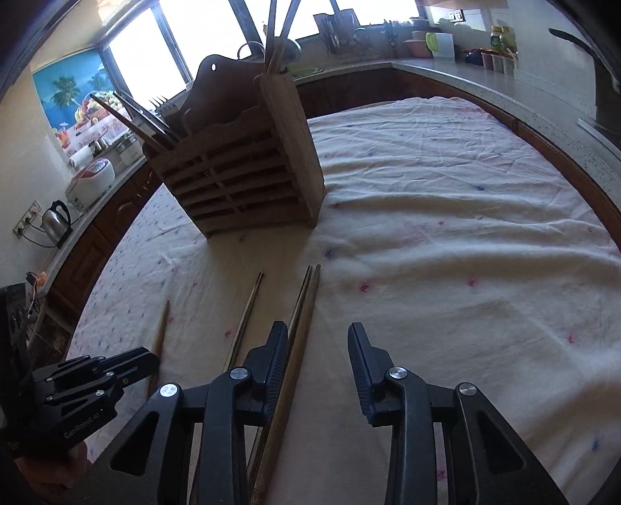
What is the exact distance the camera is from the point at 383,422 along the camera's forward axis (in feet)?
0.21

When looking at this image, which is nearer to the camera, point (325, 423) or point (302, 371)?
point (325, 423)

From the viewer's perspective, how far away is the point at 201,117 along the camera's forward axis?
15.6 cm

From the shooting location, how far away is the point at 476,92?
0.31 m

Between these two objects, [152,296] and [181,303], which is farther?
[152,296]

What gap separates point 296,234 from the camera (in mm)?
216

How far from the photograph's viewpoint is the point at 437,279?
14.6 cm

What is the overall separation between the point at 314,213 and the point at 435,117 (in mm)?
309

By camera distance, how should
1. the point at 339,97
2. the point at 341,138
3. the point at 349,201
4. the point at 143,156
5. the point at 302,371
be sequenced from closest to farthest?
the point at 302,371, the point at 349,201, the point at 341,138, the point at 339,97, the point at 143,156

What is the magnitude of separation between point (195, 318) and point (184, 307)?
0.075 ft

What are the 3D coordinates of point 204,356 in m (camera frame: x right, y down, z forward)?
(-0.085, 0.068, 0.160)

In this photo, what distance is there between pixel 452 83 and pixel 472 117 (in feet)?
0.72

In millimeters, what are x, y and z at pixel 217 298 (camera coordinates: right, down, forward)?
(-85, 28, 194)

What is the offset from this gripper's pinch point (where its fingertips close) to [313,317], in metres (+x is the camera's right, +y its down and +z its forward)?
(-0.002, -0.003, 0.028)

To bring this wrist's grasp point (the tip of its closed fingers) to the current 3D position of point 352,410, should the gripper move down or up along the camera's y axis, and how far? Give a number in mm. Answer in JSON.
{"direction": "down", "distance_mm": 41}

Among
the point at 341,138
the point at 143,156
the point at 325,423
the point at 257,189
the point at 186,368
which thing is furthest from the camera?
the point at 143,156

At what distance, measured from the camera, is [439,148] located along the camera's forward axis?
0.25 meters

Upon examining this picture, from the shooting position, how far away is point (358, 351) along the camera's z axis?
9.3 centimetres

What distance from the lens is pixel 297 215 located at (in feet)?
0.69

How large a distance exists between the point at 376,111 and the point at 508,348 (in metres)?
0.44

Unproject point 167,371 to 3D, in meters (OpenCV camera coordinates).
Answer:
(-0.125, 0.088, 0.158)

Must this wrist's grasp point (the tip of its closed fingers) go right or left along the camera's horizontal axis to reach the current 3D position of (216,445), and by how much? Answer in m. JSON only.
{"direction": "left", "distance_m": 0.026}

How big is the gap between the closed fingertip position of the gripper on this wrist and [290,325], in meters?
0.03

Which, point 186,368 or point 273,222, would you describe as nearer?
point 186,368

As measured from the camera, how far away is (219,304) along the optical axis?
18.9 cm

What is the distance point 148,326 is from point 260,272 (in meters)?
0.14

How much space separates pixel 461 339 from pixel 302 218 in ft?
0.53
